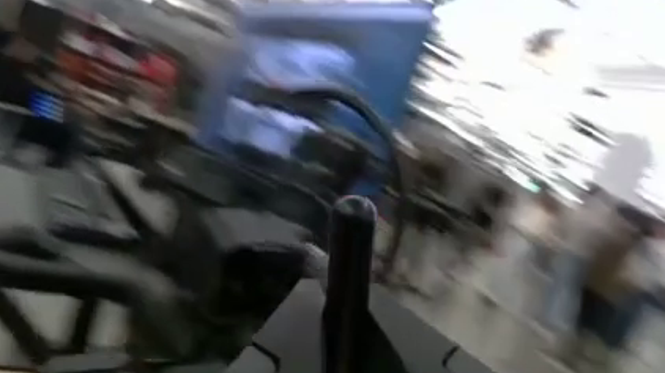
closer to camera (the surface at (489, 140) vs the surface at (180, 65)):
The surface at (180, 65)
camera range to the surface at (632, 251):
421cm
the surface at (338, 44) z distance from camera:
104cm
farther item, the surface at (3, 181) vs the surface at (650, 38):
The surface at (650, 38)
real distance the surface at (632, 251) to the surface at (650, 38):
165cm
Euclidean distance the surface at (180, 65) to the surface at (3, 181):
317cm
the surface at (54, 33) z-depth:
380cm
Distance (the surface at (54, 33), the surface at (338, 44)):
360cm
